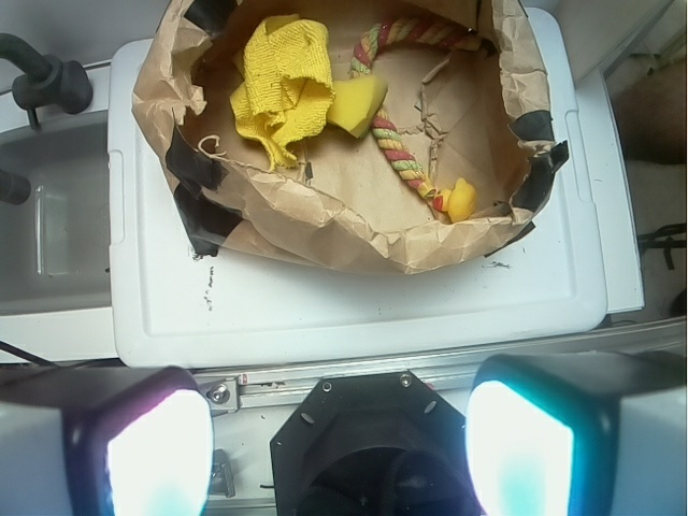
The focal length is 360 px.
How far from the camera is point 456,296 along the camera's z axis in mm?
293

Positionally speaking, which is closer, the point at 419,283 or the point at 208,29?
the point at 208,29

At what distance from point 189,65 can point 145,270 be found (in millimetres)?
170

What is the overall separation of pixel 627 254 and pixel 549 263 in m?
0.076

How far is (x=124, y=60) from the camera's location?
1.053 ft

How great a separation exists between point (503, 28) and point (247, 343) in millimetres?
281

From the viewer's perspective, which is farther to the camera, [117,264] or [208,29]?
[117,264]

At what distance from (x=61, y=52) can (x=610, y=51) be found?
487 millimetres

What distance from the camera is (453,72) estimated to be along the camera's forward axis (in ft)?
0.977

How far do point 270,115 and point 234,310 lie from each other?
0.519ft

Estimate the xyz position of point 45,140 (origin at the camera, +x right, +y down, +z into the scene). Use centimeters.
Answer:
(-29.2, -12.8, 34.4)

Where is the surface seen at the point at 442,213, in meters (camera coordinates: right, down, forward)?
(0.093, -0.040, 0.283)

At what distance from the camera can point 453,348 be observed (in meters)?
0.292

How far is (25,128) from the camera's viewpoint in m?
0.336

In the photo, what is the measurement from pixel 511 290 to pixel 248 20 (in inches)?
11.92

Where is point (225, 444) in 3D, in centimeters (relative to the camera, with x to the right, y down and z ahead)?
(-8.4, 15.0, 28.6)

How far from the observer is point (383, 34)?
11.44 inches

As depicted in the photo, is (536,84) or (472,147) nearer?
(536,84)

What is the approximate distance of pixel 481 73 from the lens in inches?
11.41

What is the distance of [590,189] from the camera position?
0.979 feet

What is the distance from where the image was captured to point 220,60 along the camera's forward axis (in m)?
0.297
